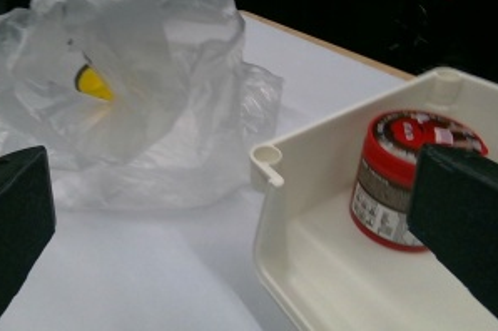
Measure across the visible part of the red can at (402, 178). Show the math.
Actual span: about 9.2 cm
Endpoints: (367, 234), (441, 117)
Span in pixels = sqrt((441 - 367)^2 + (234 - 117)^2) = 138 px
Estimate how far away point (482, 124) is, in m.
0.271
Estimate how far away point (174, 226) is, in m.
0.279
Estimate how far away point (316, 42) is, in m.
0.539
